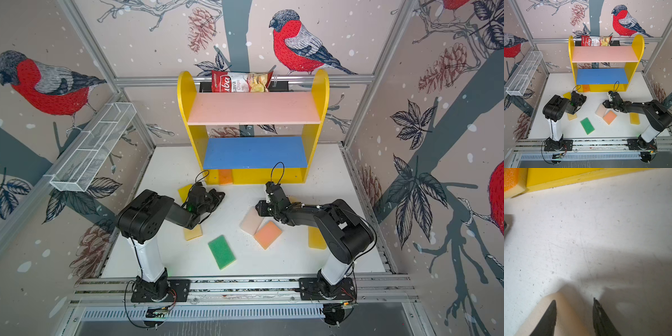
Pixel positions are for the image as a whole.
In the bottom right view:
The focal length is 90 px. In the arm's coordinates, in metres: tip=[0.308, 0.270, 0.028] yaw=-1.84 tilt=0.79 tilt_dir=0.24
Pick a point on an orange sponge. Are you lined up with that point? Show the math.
Orange sponge: at (506, 181)
Going straight down, the gripper lands at: (581, 299)
Offset right in the picture ≈ -0.123 m
Offset up in the picture ≈ 0.179 m
Picture right, in the arm's axes = (cos(yaw), sin(yaw)) = (cos(-1.84), sin(-1.84)) = (-0.266, -0.964)
Picture up, in the arm's axes = (-sin(yaw), cos(yaw)) = (0.964, -0.266)
Move = offset right × picture right + offset up × picture up = -0.123 × (-0.266, -0.964) + 0.179 × (0.964, -0.266) = (0.205, 0.071) m
Goal = tip + move = (0.308, 0.270) + (0.205, 0.071) = (0.513, 0.341) m
Length of the move = √(0.205² + 0.071²) = 0.217 m
Lined up (within 0.02 m)? 0.217 ≥ 0.02, so no
